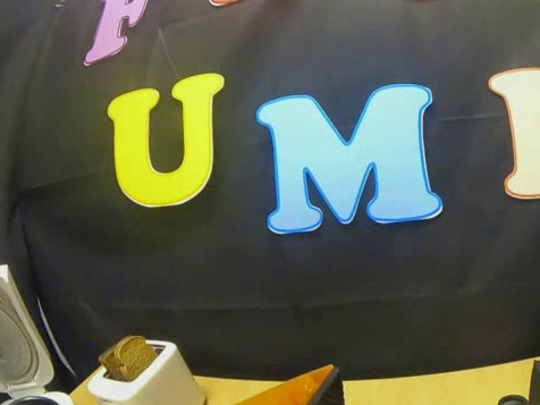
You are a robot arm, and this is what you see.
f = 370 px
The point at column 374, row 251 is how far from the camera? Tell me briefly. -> Estimated at 64.0 cm.
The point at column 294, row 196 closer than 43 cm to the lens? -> no
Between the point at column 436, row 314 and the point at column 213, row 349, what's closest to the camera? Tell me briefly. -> The point at column 436, row 314, by the look of it.
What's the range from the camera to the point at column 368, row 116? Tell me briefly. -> It's roughly 64.5 cm from the lens.
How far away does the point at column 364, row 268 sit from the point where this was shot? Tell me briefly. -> Around 64.6 cm.
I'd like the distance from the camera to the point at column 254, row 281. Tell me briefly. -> I'd estimate 71.3 cm.
